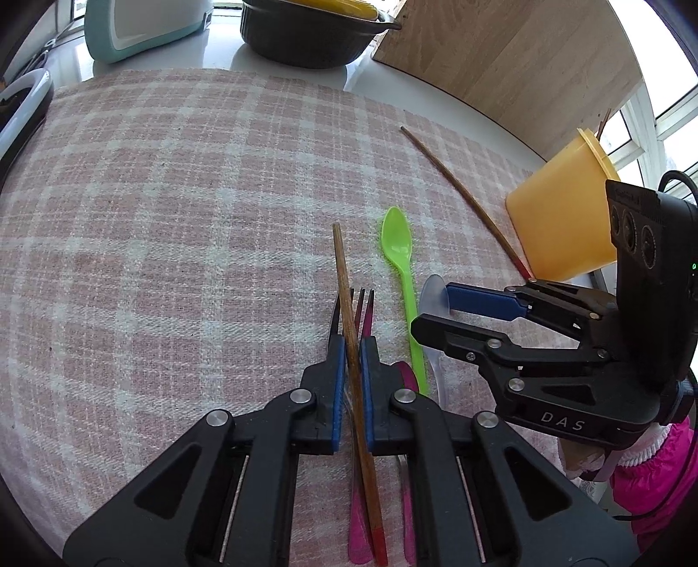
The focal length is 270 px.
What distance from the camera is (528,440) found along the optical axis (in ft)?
0.58

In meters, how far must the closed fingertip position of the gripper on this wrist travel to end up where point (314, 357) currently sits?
0.02

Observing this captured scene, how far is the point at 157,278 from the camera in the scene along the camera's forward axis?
112 millimetres

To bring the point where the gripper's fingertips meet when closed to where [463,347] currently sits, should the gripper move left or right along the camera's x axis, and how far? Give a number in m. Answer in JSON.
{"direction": "right", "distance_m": 0.056}

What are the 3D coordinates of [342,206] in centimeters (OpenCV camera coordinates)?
(-0.5, -4.6, 17.3)

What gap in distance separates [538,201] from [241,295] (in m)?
0.29

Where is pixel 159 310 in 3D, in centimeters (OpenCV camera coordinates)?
(-9.5, 1.7, 10.8)

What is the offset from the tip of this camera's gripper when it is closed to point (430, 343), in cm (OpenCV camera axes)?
(4.5, 0.3, 1.1)

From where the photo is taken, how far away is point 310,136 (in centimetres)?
18.3

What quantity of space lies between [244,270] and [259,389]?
2.43 inches

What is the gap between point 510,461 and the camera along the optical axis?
0.169 ft

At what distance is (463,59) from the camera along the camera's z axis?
284 mm

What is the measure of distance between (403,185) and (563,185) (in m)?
0.17

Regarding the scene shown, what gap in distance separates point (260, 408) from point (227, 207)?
0.363 ft

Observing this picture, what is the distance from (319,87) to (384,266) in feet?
0.62

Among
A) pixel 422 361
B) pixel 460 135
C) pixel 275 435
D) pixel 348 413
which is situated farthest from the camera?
pixel 460 135

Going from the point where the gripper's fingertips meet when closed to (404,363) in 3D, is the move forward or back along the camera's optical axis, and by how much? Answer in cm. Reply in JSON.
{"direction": "forward", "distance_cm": 2.2}

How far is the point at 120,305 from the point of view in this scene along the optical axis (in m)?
0.10

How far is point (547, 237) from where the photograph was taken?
0.742 ft

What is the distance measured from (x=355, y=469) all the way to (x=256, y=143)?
21.3 cm

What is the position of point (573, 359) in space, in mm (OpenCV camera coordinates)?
(101, 38, 86)

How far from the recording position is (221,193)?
14.1cm

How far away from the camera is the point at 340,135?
0.20 metres

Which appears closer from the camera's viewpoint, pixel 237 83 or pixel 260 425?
pixel 260 425

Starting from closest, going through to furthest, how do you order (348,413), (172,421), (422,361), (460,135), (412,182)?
(172,421)
(348,413)
(422,361)
(412,182)
(460,135)

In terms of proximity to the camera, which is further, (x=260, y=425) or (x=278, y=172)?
(x=278, y=172)

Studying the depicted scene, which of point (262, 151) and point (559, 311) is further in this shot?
point (262, 151)
